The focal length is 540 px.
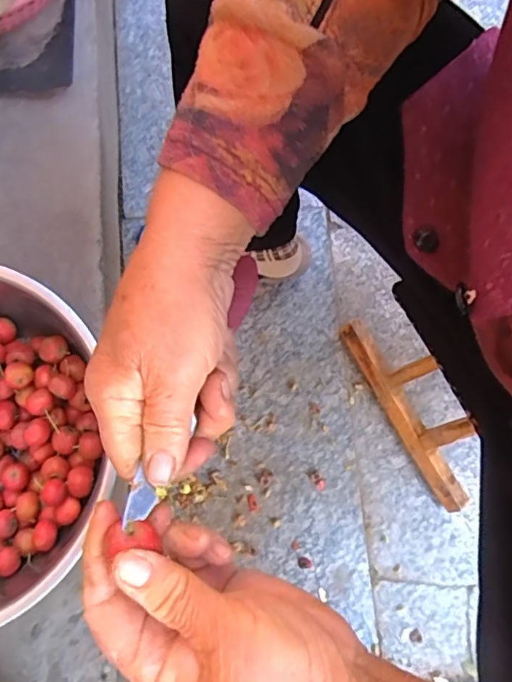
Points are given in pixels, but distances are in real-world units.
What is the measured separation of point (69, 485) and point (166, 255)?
30.9 centimetres

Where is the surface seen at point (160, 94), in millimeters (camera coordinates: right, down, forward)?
(-150, -381, 792)

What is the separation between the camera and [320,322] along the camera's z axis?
30.50 inches

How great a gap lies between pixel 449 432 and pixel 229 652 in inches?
21.73

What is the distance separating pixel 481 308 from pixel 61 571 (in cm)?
34.4

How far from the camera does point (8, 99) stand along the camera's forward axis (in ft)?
1.820

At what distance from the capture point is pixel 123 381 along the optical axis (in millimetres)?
243

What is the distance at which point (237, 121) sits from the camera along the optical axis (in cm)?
25.3

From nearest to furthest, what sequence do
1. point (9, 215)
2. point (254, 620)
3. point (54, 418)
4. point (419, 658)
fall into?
point (254, 620) < point (54, 418) < point (9, 215) < point (419, 658)

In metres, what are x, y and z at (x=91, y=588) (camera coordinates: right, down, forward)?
(-0.075, 0.110, 0.242)

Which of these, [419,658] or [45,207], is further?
[419,658]

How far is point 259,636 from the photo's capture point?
0.730 ft

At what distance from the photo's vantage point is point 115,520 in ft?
0.831

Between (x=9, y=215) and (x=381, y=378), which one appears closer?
(x=9, y=215)

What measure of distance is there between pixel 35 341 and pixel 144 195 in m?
0.341

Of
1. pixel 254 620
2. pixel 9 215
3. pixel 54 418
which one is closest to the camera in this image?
pixel 254 620

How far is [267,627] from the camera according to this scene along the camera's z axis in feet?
0.743

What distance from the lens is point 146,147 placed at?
0.777 meters

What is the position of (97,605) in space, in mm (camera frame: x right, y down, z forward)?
(-71, 116, 240)

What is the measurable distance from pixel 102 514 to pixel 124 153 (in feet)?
2.138

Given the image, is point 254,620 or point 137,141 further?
point 137,141

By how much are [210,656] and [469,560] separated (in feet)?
2.050

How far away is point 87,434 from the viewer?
489 mm
